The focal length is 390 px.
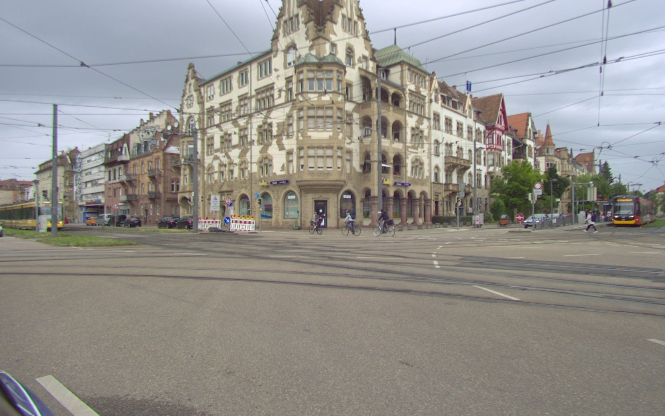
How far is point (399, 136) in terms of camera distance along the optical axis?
4323 centimetres

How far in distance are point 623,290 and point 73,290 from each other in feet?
34.6

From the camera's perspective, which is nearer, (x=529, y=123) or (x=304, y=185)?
(x=304, y=185)

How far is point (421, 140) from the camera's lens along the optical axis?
1797 inches

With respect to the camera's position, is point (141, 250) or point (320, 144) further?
point (320, 144)

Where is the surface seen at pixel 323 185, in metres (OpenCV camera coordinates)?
(-0.86, -2.00, 36.46)

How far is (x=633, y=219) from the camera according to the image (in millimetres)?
41086

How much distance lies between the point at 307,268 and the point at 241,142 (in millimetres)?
37777

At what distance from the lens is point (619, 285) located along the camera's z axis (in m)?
7.72

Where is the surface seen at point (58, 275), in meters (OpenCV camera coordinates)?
(-6.75, 1.62, 9.87)

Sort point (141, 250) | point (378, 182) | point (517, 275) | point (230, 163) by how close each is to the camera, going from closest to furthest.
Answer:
point (517, 275)
point (141, 250)
point (378, 182)
point (230, 163)

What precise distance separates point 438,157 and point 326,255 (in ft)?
134

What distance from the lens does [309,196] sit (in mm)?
37411

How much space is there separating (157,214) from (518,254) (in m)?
59.9

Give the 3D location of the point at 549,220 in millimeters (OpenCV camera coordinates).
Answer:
(20452, 1185, 36493)

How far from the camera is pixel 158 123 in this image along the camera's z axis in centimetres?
7467

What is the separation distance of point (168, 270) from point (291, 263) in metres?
3.55

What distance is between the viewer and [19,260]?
13.7 m

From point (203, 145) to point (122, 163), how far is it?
28270mm

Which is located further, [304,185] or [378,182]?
[304,185]

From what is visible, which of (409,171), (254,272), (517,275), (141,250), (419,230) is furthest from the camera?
(409,171)

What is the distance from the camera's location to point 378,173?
40.1 metres

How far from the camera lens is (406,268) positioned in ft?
35.1
